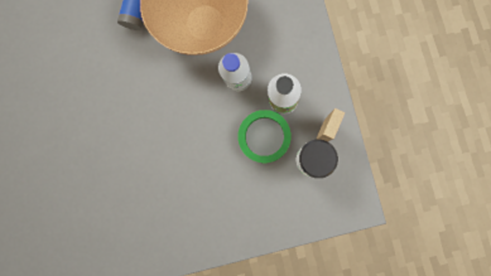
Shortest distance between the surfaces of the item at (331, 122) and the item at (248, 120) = 50 mm
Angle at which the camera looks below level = 83 degrees
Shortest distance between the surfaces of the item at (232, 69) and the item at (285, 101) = 46 mm
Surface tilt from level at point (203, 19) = 0 degrees
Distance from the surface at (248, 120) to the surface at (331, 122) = 187 mm
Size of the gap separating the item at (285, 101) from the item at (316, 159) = 72 mm
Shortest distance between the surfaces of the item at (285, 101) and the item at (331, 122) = 62 mm
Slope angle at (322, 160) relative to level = 0 degrees
